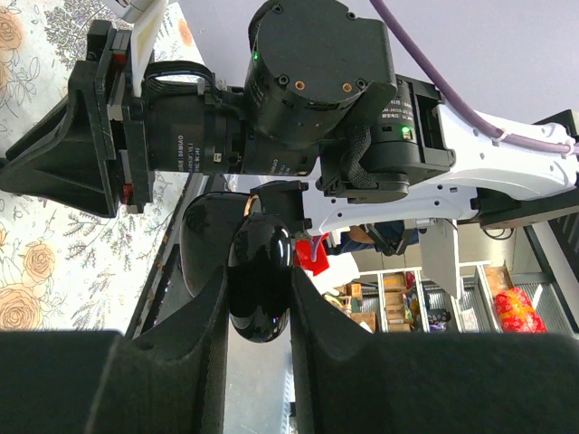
[request] Determine whether the spot at pixel column 513, row 53 is positioned farther from the camera than the spot at pixel column 533, row 278.
[reply] no
[request] I'm wondering how far the spot at pixel column 533, row 278 is from the spot at pixel column 297, row 105. Use a full sentence.
[reply] distance from the spot at pixel column 297, row 105 to the spot at pixel column 533, row 278 is roughly 4771 millimeters
[request] Out of the spot at pixel column 131, row 163 and the spot at pixel column 351, row 46, which one is the farther away? Use a full sentence.
[reply] Of the spot at pixel column 131, row 163 and the spot at pixel column 351, row 46, the more remote from the camera is the spot at pixel column 131, row 163.
[request] Let me know the depth of the spot at pixel column 297, row 105. Use a full sentence.
[reply] The distance from the camera to the spot at pixel column 297, row 105 comes out to 176 millimeters.
